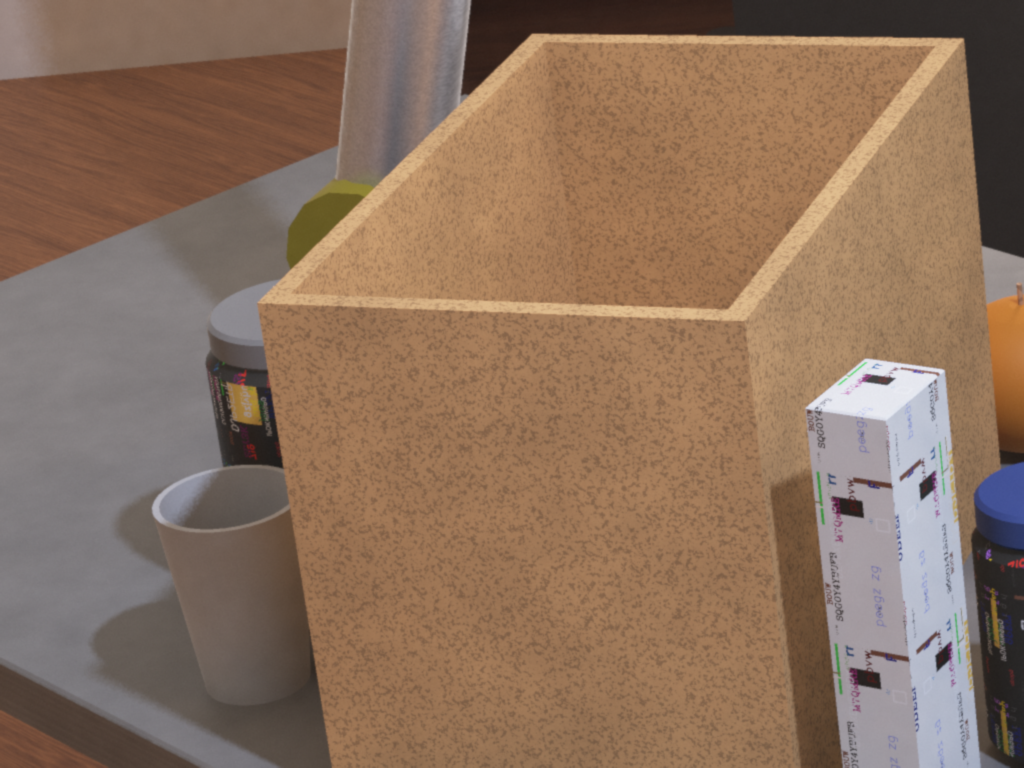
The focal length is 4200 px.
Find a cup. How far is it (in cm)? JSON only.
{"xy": [238, 580], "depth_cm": 176.9}
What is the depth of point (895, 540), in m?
1.553
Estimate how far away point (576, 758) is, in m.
1.666
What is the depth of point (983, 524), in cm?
163.6
